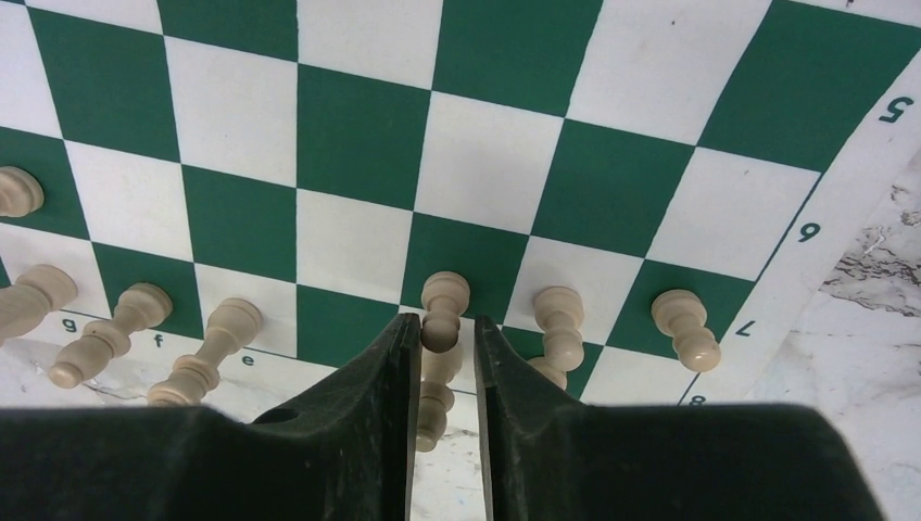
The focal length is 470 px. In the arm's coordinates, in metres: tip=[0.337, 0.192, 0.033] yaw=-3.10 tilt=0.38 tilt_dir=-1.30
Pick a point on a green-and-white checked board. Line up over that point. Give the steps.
Green-and-white checked board: pixel (289, 152)
Spot straight below the gripper: (446, 323)
Offset right in the image ~ -0.047 m
Offset up in the image ~ 0.051 m
Image right, in the arm's axes = (cos(yaw), sin(yaw)) = (cos(-3.10), sin(-3.10)) = (-0.999, -0.042)
Image up, in the arm's axes = (-sin(yaw), cos(yaw)) = (0.042, -0.999)
Move = offset right * image right + offset up * image up = -0.047 * (-0.999, -0.042) + 0.051 * (0.042, -0.999) = (0.049, -0.049) m
Target = tip + move = (0.337, 0.192) + (0.049, -0.049) = (0.386, 0.143) m
Distance to move = sqrt(0.049**2 + (-0.049)**2) = 0.069 m
Already lined up (within 0.02 m)? 0.069 >= 0.02, so no
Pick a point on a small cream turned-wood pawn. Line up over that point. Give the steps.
Small cream turned-wood pawn: pixel (142, 309)
Spot straight below the gripper: (446, 323)
Offset right in the image ~ -0.110 m
Offset up in the image ~ -0.004 m
Image right, in the arm's axes = (cos(yaw), sin(yaw)) = (cos(-3.10), sin(-3.10)) = (-0.999, -0.042)
Image up, in the arm's axes = (-sin(yaw), cos(yaw)) = (0.042, -0.999)
Move = offset right * image right + offset up * image up = -0.110 * (-0.999, -0.042) + (-0.004) * (0.042, -0.999) = (0.110, 0.009) m
Target = tip + move = (0.337, 0.192) + (0.110, 0.009) = (0.447, 0.201) m
Distance to move = sqrt(0.110**2 + 0.009**2) = 0.110 m
Already lined up (within 0.02 m)? 0.110 >= 0.02, so no
